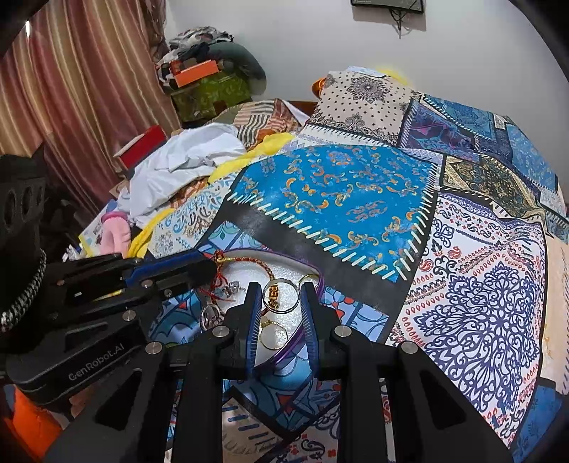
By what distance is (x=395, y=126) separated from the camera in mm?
394

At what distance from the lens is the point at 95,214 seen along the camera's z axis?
120.1cm

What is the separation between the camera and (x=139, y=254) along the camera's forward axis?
0.454 metres

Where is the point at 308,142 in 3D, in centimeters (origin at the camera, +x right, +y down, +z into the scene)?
(6.9, -20.9, 45.8)

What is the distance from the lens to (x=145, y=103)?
120.4cm

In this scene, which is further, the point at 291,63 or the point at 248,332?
the point at 291,63

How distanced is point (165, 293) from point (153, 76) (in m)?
1.815

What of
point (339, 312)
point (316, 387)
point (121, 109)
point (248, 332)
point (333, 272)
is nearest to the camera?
point (248, 332)

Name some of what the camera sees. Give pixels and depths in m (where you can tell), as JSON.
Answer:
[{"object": "small silver charm", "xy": [232, 289], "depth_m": 0.166}, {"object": "blue patchwork spread", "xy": [341, 192], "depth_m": 0.233}, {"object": "silver ring", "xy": [285, 293]}, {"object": "red-and-gold cord bracelet", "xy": [261, 265]}, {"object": "red box", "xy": [144, 144], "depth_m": 0.879}]

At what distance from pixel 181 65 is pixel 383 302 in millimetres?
1641

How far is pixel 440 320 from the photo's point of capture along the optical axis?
0.403ft

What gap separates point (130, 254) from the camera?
0.445 metres

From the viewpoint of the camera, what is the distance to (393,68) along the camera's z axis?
852 mm

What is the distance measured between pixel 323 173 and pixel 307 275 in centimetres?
14.2

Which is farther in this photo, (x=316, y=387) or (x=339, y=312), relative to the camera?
(x=339, y=312)

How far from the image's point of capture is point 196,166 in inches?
24.18

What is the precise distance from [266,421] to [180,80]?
60.88 inches

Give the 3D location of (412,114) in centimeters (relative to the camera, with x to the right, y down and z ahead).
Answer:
(32.3, -29.0, 39.4)
